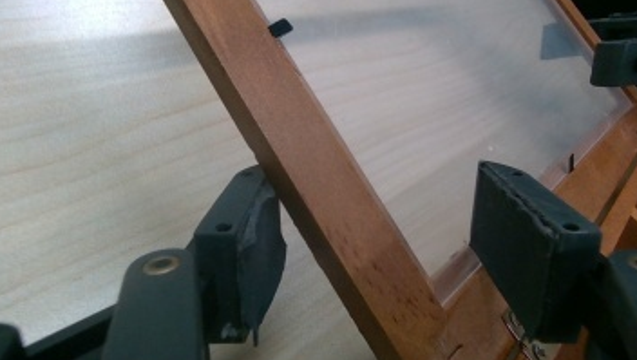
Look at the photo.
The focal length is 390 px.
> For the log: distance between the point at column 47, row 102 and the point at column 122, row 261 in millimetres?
approximately 67 mm
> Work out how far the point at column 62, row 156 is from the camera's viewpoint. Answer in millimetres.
approximately 133 mm
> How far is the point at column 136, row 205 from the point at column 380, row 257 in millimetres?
approximately 88 mm
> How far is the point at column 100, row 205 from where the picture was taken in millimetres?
approximately 129 mm
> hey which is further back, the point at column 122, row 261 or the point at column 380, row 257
the point at column 122, row 261
